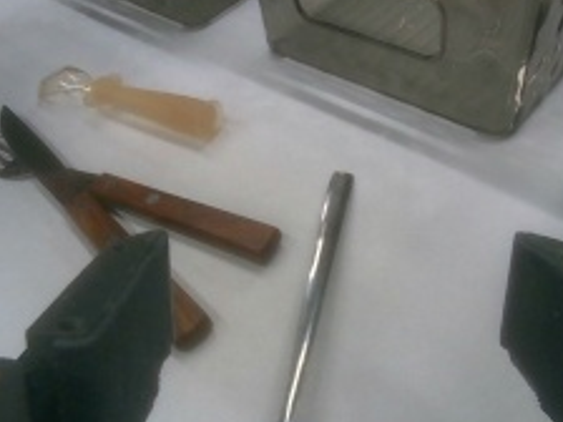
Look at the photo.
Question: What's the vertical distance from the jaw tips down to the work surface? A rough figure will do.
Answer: about 9 centimetres

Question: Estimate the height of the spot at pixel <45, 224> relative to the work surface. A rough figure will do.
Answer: about 0 centimetres

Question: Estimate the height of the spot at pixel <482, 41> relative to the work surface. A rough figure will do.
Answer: about 5 centimetres

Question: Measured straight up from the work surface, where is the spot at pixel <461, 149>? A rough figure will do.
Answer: about 0 centimetres

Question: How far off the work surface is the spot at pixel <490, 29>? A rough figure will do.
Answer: about 5 centimetres

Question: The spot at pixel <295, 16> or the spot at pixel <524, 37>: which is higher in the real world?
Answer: the spot at pixel <524, 37>

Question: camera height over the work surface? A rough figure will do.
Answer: about 18 centimetres

